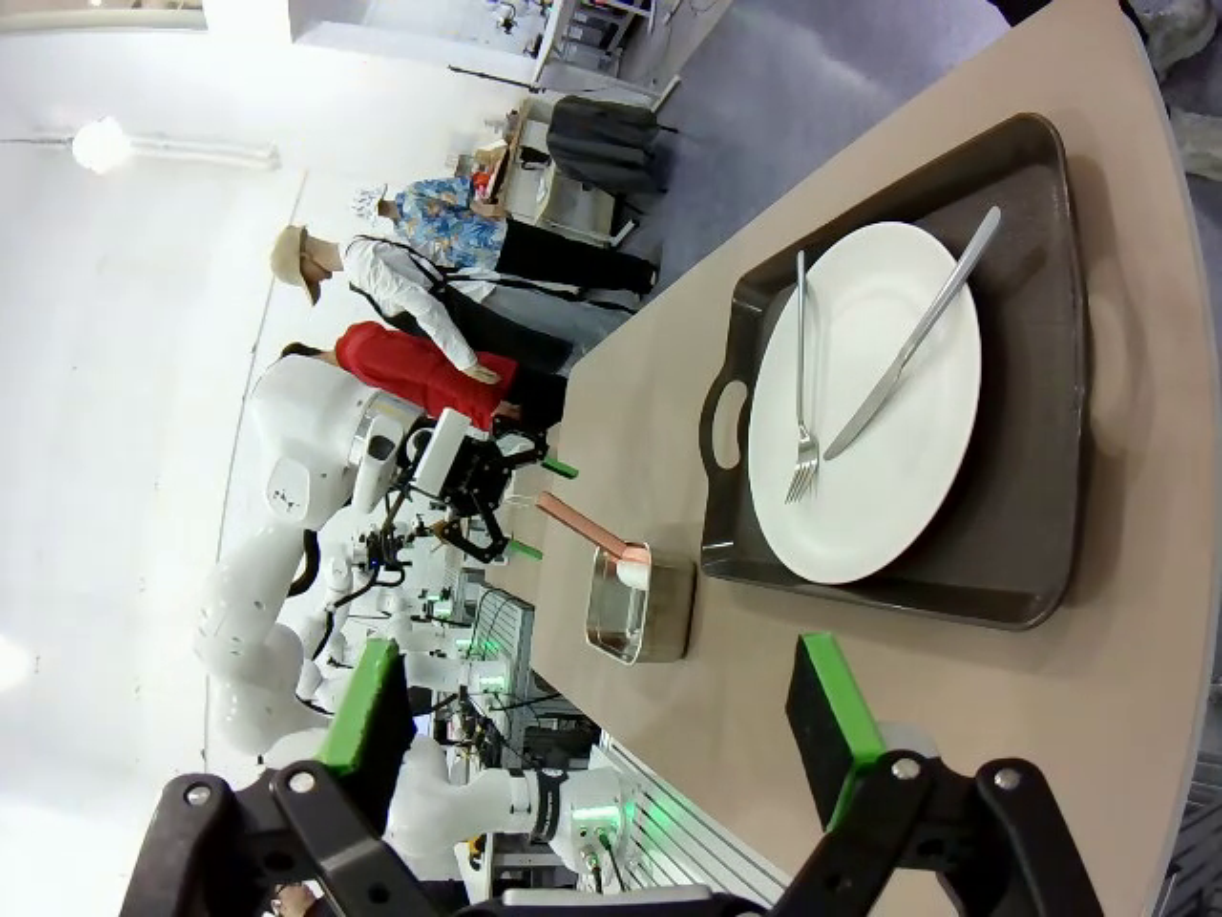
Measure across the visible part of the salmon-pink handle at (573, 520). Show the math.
True size ~ 10.6 cm
Edge pixels: (537, 497), (622, 551)
Apparent size = sqrt((622 - 537)**2 + (551 - 497)**2) = 101 px
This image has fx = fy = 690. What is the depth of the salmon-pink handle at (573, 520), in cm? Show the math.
Depth = focal length * true size / apparent size = 690 * 10.6 / 101 = 72.4 cm
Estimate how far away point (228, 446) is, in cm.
380.5
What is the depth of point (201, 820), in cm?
7.8
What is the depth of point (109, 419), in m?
3.53
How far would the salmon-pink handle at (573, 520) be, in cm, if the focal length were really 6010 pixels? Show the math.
Depth = focal length * true size / apparent size = 6010 * 10.6 / 101 = 630.8 cm
